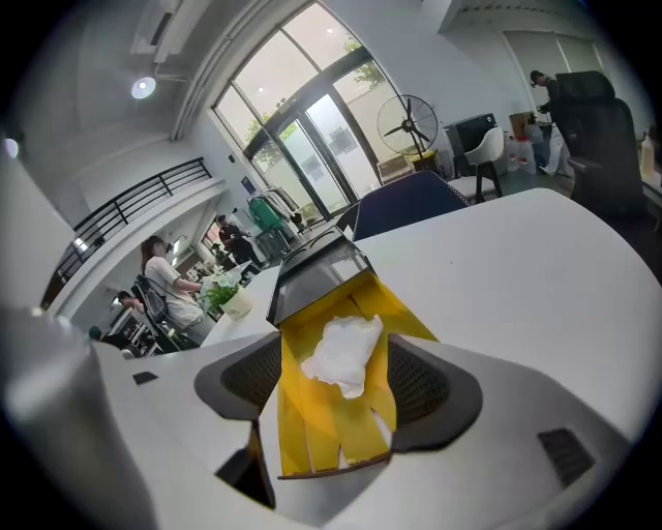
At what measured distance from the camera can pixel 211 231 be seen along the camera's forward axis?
17.596 ft

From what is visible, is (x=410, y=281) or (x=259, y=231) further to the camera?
(x=259, y=231)

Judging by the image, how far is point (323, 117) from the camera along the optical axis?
7.889 feet

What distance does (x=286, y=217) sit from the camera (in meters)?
3.203

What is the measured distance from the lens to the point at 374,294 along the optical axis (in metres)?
0.257

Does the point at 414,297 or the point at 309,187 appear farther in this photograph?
the point at 309,187

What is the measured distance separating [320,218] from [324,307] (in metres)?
3.897

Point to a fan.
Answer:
(409, 117)

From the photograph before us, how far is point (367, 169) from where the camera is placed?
2.849 meters

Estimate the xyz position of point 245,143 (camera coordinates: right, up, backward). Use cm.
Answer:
(-214.5, 292.6, -309.0)

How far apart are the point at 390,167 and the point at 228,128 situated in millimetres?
4051

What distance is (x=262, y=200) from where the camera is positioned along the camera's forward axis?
282.3cm

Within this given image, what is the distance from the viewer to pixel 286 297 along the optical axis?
301mm

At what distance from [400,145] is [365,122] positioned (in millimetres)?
803

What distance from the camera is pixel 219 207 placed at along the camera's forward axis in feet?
14.282

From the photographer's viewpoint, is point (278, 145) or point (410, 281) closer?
point (410, 281)

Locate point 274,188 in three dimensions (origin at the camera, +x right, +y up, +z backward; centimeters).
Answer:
(-125.7, 158.1, -317.5)

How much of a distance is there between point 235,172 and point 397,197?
4442 millimetres
